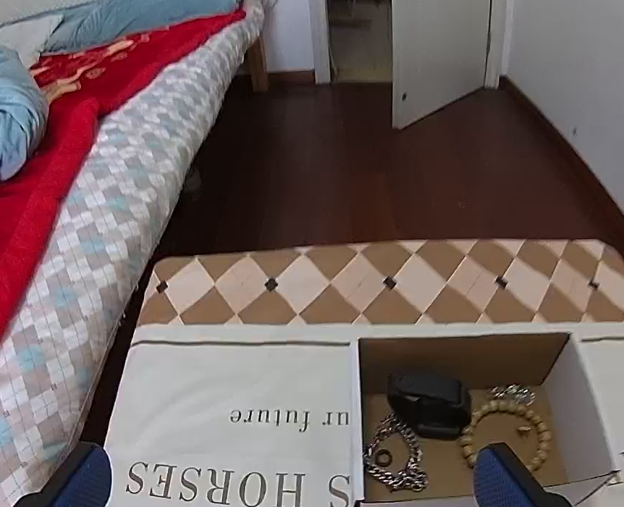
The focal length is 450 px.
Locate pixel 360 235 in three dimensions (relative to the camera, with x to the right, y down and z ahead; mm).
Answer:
(134, -52, 1221)

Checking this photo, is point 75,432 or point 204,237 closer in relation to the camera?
point 75,432

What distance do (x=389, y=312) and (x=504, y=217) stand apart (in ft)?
3.288

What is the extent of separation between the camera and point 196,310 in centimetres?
43.5

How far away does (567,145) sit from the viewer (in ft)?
4.840

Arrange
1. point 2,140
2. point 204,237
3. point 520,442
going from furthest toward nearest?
point 204,237 → point 2,140 → point 520,442

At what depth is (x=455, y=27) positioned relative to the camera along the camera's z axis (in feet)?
5.497

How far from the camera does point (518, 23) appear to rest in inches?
68.61

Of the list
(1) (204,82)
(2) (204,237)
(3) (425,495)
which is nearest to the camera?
(3) (425,495)

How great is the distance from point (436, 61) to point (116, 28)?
128.8cm

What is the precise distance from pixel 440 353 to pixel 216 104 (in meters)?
0.864

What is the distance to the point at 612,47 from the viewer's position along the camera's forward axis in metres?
1.068

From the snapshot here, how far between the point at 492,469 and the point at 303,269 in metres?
0.382

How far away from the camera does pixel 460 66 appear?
1.832 m

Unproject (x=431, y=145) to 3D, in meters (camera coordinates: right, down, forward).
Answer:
(0.448, -0.414, 1.601)

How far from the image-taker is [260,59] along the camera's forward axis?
1996mm

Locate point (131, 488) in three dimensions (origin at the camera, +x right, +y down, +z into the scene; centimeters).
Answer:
(-14.3, 18.2, 29.3)

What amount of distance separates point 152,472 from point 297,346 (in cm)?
16.9

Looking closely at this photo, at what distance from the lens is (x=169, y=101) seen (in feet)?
2.792

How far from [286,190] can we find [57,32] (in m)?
1.318

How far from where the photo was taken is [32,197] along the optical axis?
1.737 ft

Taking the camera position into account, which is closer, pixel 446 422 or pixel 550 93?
pixel 446 422

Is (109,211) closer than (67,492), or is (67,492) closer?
(67,492)
